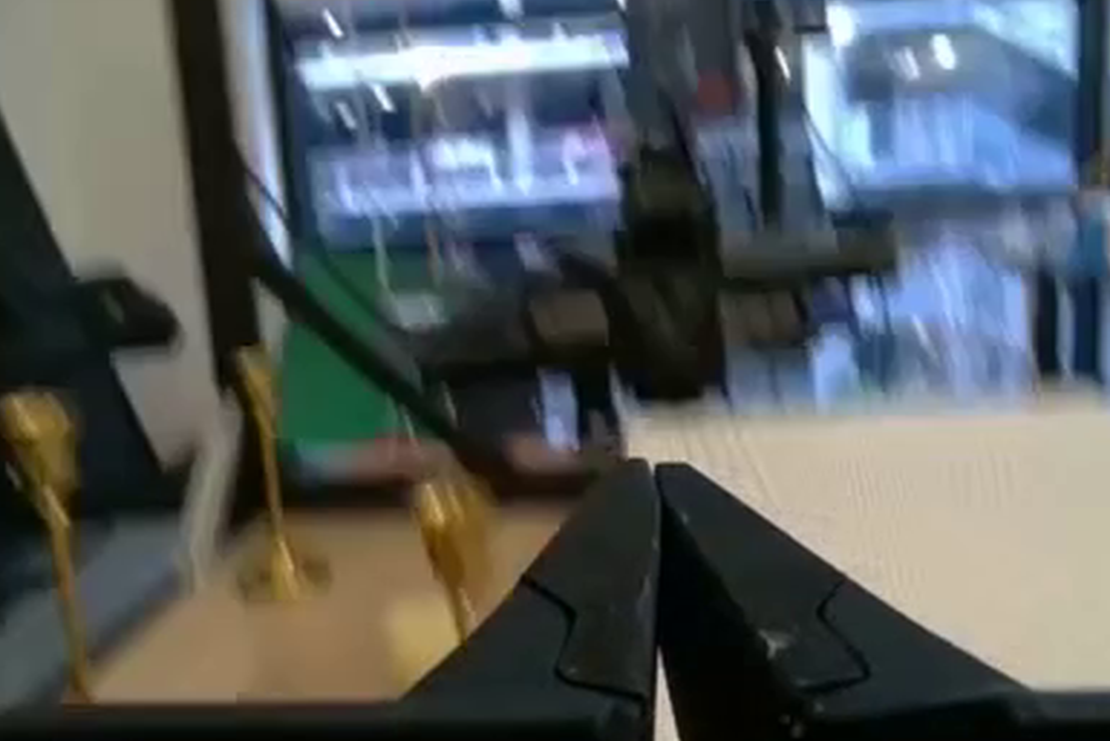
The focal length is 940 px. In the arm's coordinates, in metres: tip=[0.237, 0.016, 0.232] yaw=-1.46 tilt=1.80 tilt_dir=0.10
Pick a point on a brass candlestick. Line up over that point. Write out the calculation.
Brass candlestick: pixel (36, 425)
Going straight down, the gripper lands: below the picture
Error right in the picture ≈ -0.245 m
Error up in the picture ≈ 0.283 m
Picture right, in the arm's axes = (cos(yaw), sin(yaw)) = (cos(-1.46), sin(-1.46)) = (0.111, -0.994)
Picture up, in the arm's axes = (-sin(yaw), cos(yaw)) = (0.994, 0.111)
Move = error right × picture right + error up × picture up = -0.245 × (0.111, -0.994) + 0.283 × (0.994, 0.111) = (0.254, 0.275) m
New position = tip + move = (0.237, 0.016) + (0.254, 0.275) = (0.491, 0.291) m
Length of the move = √(0.254² + 0.275²) = 0.374 m
Lined up before moving (within 0.02 m)? 0.374 ≥ 0.02, so no
